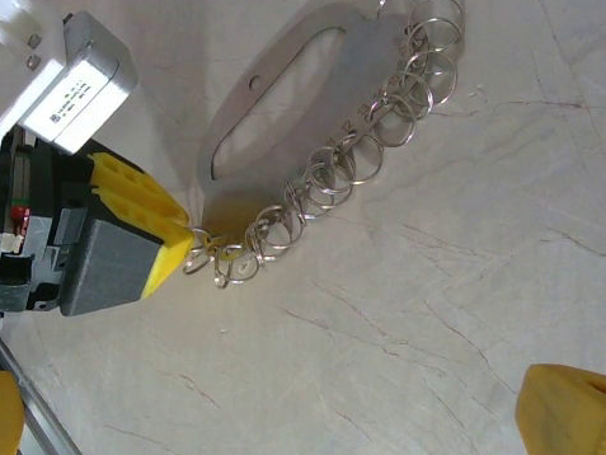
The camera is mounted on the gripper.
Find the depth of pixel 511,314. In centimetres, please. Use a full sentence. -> Seen from the camera, pixel 511,314 lies at a depth of 18.6 cm.
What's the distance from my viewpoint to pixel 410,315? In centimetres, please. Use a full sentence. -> In this image, the depth of pixel 410,315 is roughly 20.6 cm.
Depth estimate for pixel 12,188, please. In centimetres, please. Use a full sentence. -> Pixel 12,188 has a depth from the camera of 18.5 cm.
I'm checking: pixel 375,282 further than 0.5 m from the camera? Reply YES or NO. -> NO
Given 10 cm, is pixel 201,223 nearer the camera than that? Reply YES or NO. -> NO
